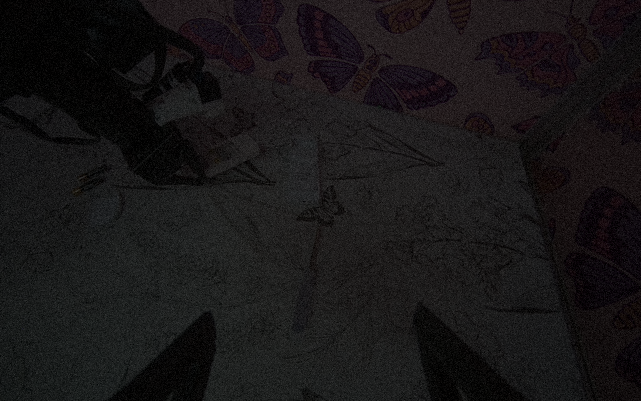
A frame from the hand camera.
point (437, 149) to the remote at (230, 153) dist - 414 mm
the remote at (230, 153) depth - 404 mm
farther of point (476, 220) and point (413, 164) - point (413, 164)
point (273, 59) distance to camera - 570 mm
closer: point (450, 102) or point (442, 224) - point (442, 224)
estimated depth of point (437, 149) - 474 mm
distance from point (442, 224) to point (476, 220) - 64 mm
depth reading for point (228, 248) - 337 mm
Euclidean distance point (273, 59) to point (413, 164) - 418 mm
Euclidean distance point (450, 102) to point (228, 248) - 547 mm
